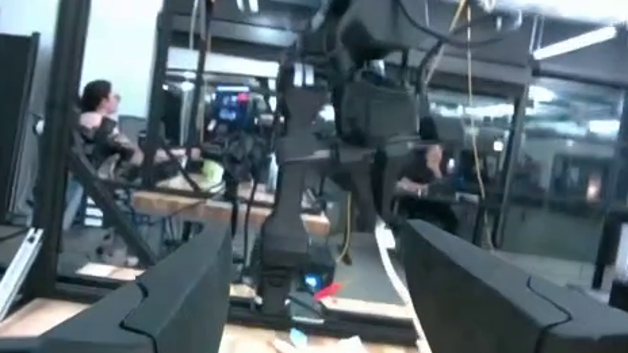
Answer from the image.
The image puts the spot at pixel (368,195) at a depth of 43.1 cm.
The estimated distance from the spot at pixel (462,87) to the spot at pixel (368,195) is 431.6 cm.
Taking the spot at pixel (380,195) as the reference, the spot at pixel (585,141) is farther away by 402.7 cm.
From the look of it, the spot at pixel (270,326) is 68.2 cm from the camera.
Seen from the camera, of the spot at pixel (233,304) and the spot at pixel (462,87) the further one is the spot at pixel (462,87).
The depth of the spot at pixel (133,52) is 335.4 cm.
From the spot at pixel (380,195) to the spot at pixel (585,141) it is 479.3 cm.
